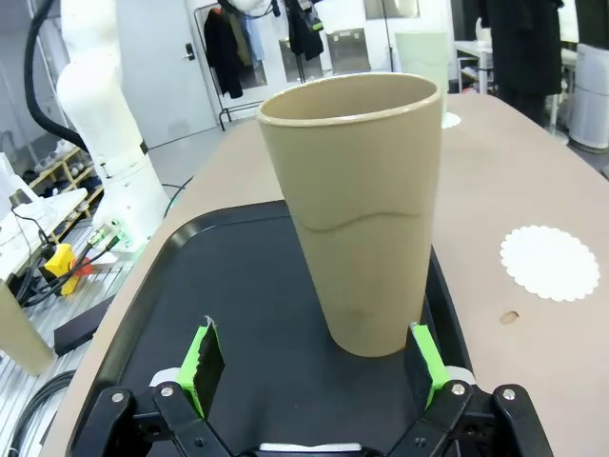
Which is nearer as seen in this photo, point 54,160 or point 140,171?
point 140,171

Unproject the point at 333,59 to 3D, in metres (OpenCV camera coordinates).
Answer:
(0.264, -1.985, 3.507)

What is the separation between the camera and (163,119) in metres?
3.746

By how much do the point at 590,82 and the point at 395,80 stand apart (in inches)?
111.44

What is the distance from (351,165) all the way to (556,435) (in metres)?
0.189

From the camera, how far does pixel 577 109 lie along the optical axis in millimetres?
2027

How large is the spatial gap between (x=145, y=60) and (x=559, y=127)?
4382 mm

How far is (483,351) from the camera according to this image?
0.655 ft

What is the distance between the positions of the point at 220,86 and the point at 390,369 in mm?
3831

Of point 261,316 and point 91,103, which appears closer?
point 261,316

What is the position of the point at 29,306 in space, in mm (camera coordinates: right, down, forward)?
(-568, 139, 528)

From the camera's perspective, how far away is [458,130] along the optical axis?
0.495 m

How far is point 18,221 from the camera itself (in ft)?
2.428

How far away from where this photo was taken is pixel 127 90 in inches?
137.40

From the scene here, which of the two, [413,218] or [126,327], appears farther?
[126,327]

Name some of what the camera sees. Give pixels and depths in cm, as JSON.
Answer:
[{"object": "bare coaster", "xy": [551, 262], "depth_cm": 24.5}, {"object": "tray", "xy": [239, 287], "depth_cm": 28.8}, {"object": "tan cup", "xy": [366, 210], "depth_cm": 14.0}]

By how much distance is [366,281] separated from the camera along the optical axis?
16.9 cm

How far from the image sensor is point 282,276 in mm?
290
